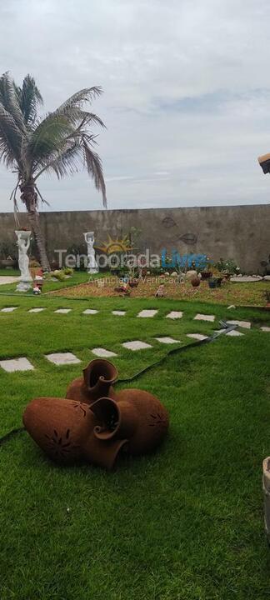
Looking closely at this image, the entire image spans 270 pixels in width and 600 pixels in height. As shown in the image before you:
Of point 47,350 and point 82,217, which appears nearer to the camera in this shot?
point 47,350

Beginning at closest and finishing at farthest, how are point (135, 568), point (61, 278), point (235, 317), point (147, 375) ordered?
point (135, 568)
point (147, 375)
point (235, 317)
point (61, 278)

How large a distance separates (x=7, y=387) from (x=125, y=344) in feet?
5.24

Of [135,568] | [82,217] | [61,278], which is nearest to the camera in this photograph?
[135,568]

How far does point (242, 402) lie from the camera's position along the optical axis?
2.87 m

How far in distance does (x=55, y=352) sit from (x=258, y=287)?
18.6 ft

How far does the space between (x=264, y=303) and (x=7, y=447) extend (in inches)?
210

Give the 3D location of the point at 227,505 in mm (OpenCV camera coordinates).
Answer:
(425, 948, 1827)

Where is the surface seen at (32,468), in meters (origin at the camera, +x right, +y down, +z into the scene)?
(-0.55, 0.89, 2.10)

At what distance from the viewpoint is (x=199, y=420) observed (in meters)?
2.61

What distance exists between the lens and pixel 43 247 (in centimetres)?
1196

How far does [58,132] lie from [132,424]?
398 inches

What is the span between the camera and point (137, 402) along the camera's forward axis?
2.29 metres

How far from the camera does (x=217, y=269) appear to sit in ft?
34.6

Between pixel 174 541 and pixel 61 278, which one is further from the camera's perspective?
pixel 61 278

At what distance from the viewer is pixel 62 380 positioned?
10.9 feet

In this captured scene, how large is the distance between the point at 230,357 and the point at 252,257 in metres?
7.41

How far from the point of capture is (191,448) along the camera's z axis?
2281mm

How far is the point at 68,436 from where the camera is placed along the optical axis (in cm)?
209

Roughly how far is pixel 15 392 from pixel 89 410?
3.56ft

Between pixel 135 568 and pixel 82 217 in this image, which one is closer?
pixel 135 568

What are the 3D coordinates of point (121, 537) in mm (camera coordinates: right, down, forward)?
(-57, 984, 1638)

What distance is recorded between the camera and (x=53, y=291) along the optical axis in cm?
856
